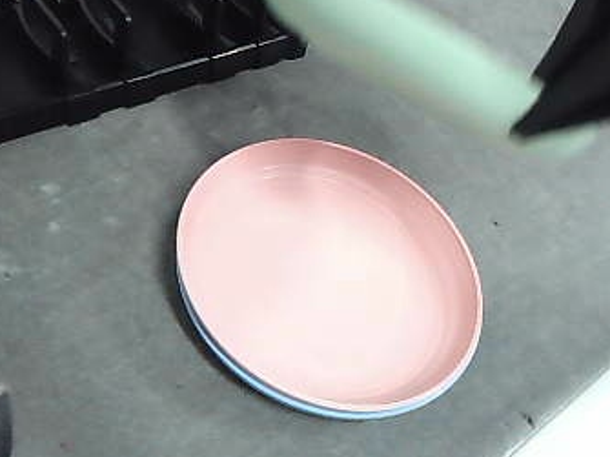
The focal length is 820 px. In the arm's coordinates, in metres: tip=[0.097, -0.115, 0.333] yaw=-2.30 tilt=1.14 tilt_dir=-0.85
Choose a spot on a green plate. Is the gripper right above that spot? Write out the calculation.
Green plate: at (399, 44)
Going straight down, the gripper lands: below the picture
Gap right in the picture ≈ 0.080 m
Gap up in the picture ≈ 0.316 m
Picture right, in the arm's axes = (cos(yaw), sin(yaw)) = (cos(-2.30), sin(-2.30)) = (-0.666, -0.746)
Picture up, in the arm's axes = (-sin(yaw), cos(yaw)) = (0.746, -0.666)
Move = gap right * picture right + gap up * picture up = 0.080 * (-0.666, -0.746) + 0.316 * (0.746, -0.666) = (0.182, -0.270) m
Goal = tip + move = (0.097, -0.115) + (0.182, -0.270) = (0.279, -0.385) m
Length of the move = sqrt(0.182^2 + (-0.270)^2) = 0.326 m
Lined up (within 0.02 m)? 0.326 >= 0.02, so no
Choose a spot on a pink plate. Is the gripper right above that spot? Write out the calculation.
Pink plate: at (326, 272)
Going straight down, the gripper lands: below the picture
Gap right in the picture ≈ 0.081 m
Gap up in the picture ≈ 0.282 m
Picture right, in the arm's axes = (cos(yaw), sin(yaw)) = (cos(-2.30), sin(-2.30)) = (-0.666, -0.746)
Picture up, in the arm's axes = (-sin(yaw), cos(yaw)) = (0.746, -0.666)
Move = gap right * picture right + gap up * picture up = 0.081 * (-0.666, -0.746) + 0.282 * (0.746, -0.666) = (0.156, -0.248) m
Goal = tip + move = (0.097, -0.115) + (0.156, -0.248) = (0.253, -0.363) m
Length of the move = sqrt(0.156^2 + (-0.248)^2) = 0.293 m
Lined up (within 0.02 m)? 0.293 >= 0.02, so no
